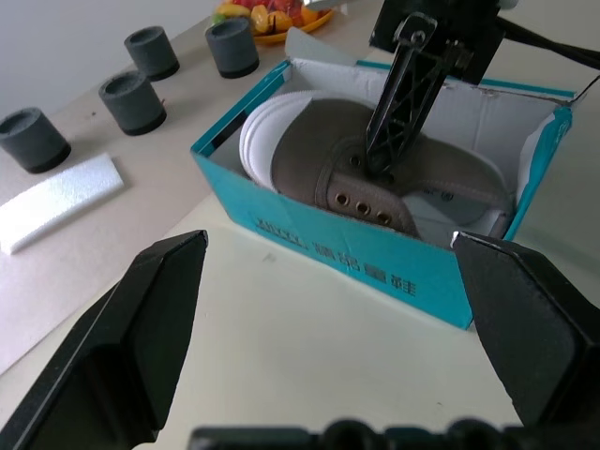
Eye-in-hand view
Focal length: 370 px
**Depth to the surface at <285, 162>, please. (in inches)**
10.1 inches

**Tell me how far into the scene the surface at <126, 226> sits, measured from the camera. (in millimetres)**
388 millimetres

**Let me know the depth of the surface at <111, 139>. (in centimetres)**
50.5 centimetres

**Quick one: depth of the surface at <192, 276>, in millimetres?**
92 millimetres

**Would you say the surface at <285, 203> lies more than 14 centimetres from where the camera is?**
Yes

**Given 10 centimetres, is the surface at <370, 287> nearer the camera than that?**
No

